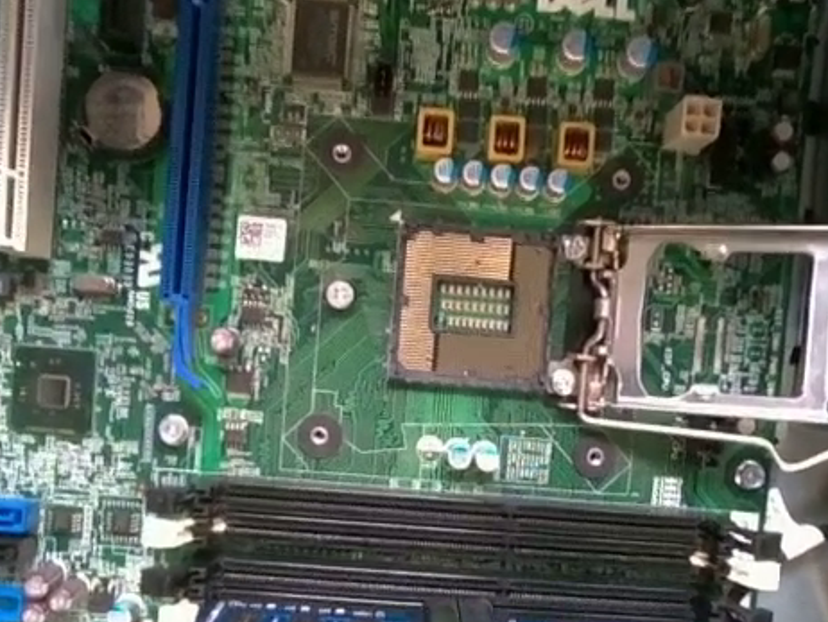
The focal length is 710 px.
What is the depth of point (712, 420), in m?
0.189
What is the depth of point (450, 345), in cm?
18.9
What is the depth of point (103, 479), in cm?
18.9
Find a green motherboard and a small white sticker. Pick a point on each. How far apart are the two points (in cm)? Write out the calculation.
Green motherboard: pixel (425, 124), depth ≈ 18.3 cm
Small white sticker: pixel (260, 237), depth ≈ 18.7 cm
Offset in the image plane ≈ 5.2 cm
Depth offset = 18.7 − 18.3 = 0.4 cm
Straight-line distance = √(offset in the image plane² + depth offset²) = √(5.2² + 0.4²) = 5.2 cm
